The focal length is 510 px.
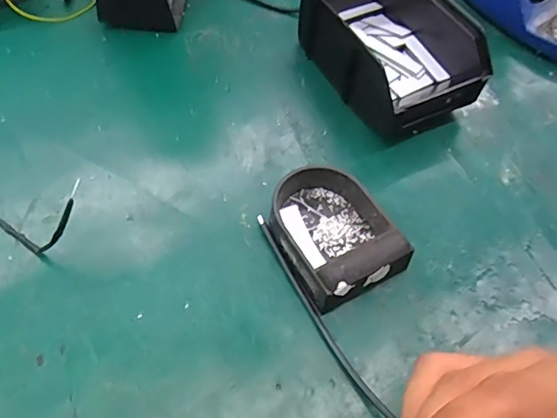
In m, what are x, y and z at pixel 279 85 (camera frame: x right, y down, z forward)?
(0.001, -0.117, 0.480)

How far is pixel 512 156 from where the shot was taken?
0.456m

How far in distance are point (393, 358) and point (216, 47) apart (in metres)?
0.333

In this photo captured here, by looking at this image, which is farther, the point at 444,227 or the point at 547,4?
the point at 547,4

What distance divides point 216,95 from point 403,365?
280 mm

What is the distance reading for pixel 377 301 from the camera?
0.378 meters

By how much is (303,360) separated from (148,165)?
0.665 ft

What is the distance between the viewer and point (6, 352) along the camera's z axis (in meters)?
0.340

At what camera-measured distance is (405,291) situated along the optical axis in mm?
385

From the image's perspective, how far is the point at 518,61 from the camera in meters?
0.533

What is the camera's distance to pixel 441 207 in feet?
1.388

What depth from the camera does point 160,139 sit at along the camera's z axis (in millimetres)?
443

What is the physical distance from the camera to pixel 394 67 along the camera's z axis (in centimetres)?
47.5

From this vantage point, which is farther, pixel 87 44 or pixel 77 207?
pixel 87 44

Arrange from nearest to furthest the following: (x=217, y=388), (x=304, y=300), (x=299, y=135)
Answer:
(x=217, y=388) < (x=304, y=300) < (x=299, y=135)

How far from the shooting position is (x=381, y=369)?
0.353 metres

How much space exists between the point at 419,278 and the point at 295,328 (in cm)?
10.2

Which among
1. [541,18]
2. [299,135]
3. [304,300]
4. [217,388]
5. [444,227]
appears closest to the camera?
[217,388]

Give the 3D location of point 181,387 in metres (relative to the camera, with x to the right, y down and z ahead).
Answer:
(-0.063, 0.116, 0.334)

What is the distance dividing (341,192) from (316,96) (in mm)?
114

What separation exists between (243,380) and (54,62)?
35.1 cm

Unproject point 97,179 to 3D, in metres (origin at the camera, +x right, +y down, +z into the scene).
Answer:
(-0.153, -0.025, 0.418)

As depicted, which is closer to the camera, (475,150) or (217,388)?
(217,388)
